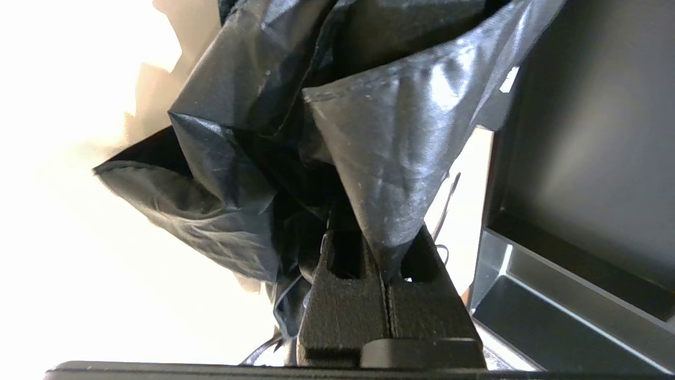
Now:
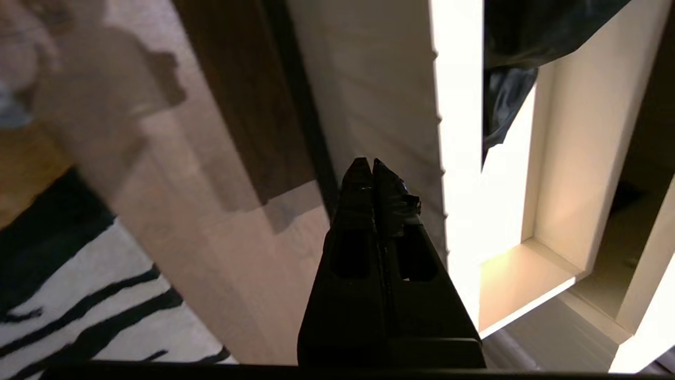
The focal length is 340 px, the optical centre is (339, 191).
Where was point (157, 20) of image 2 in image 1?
out of view
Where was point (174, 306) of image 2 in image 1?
out of view
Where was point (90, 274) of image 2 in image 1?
out of view
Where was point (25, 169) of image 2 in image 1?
out of view
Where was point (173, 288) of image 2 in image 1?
out of view
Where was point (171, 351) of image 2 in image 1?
out of view
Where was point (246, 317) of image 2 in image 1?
out of view
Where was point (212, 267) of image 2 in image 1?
out of view
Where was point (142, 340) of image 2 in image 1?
out of view
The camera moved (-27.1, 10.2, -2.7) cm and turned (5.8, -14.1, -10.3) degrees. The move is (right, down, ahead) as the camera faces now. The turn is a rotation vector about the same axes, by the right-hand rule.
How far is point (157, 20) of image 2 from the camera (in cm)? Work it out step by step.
Same point in image 1: out of view, so can't triangulate
Depth ≈ 40.8 cm
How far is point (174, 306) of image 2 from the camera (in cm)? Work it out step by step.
Same point in image 1: out of view, so can't triangulate
Depth ≈ 59.3 cm
